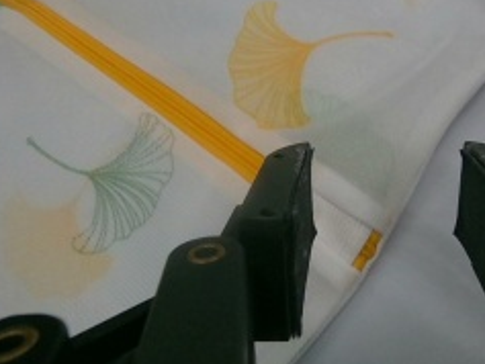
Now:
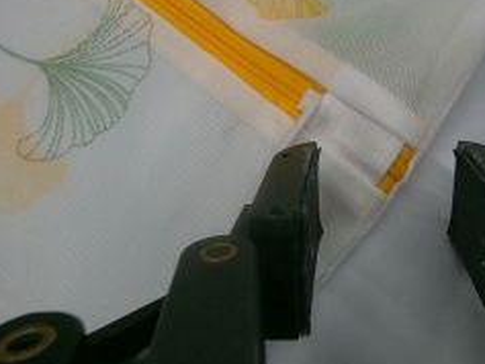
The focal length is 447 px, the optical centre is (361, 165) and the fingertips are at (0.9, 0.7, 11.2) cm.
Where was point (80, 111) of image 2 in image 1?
[120, 211]
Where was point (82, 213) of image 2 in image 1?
[124, 295]
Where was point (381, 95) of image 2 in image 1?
[352, 189]
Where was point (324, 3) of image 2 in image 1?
[307, 114]
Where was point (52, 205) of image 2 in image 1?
[100, 289]
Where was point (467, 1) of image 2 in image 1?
[420, 106]
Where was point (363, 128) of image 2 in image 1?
[338, 218]
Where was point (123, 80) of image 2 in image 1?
[152, 184]
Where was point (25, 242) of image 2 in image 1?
[81, 321]
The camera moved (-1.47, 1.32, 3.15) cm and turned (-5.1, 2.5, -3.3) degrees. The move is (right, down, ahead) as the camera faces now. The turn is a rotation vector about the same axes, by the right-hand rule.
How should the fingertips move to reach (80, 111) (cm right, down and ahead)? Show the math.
Same point in image 1: (120, 211)
Lens distortion: small
With the camera's turn undone = (120, 211) rotated by (5.1, -2.5, 3.3) degrees = (94, 157)
Shift in y = 157 - 111 = 46 px
Pixels from centre = 157 - 165 = -8 px
Depth = (focal length * move down - pixels from centre * move ahead) / shift = (447 * 1.32 - (-8) * 3.15) / 46 = (590.04 - (-25.2)) / 46 = 615.24 / 46 = 13.4 cm
Right of the camera = (x - centre x) * depth / focal length = (80 - 361) * 13.4 / 447 = -8.4 cm
Down from the camera = (y - centre y) * depth / focal length = (111 - 165) * 13.4 / 447 = -1.6 cm
Offset = (right, down, depth) - fingertips = (-8.4, -1.6, 13.4) - (0.9, 0.7, 11.2) = (-9.3, -2.3, 2.2) cm
If I closed now, would that point be between the fingertips? no
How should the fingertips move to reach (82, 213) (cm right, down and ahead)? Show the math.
Same point in image 1: (124, 295)
Lens distortion: small
With the camera's turn undone = (124, 295) rotated by (5.1, -2.5, 3.3) degrees = (98, 241)
Shift in y = 241 - 213 = 28 px
Pixels from centre = 241 - 165 = 76 px
Depth = (focal length * move down - pixels from centre * move ahead) / shift = (447 * 1.32 - 76 * 3.15) / 28 = (590.04 - 239.4) / 28 = 350.64 / 28 = 12.5 cm
Right of the camera = (x - centre x) * depth / focal length = (82 - 361) * 12.5 / 447 = -7.8 cm
Down from the camera = (y - centre y) * depth / focal length = (213 - 165) * 12.5 / 447 = 1.3 cm
Offset = (right, down, depth) - fingertips = (-7.8, 1.3, 12.5) - (0.9, 0.7, 11.2) = (-8.7, 0.6, 1.3) cm
If I closed now, would that point be between the fingertips? no
